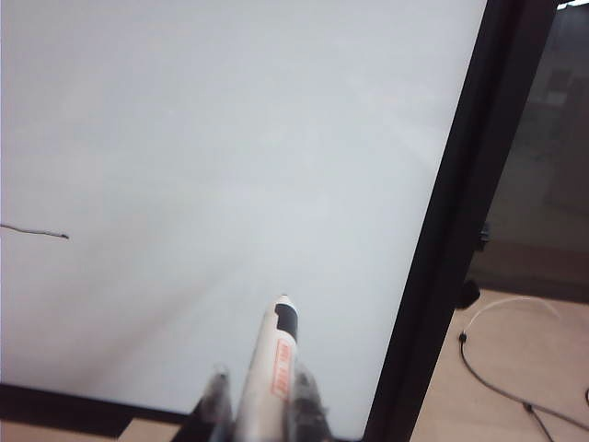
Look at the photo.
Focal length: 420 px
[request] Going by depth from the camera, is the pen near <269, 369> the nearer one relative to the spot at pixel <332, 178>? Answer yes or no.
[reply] Yes.
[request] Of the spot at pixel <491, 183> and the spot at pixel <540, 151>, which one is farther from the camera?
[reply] The spot at pixel <540, 151>.
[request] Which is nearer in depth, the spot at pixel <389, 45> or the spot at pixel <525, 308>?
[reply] The spot at pixel <389, 45>.
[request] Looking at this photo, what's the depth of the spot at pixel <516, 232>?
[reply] 201.2 cm.
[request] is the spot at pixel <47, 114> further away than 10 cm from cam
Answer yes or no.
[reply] Yes.
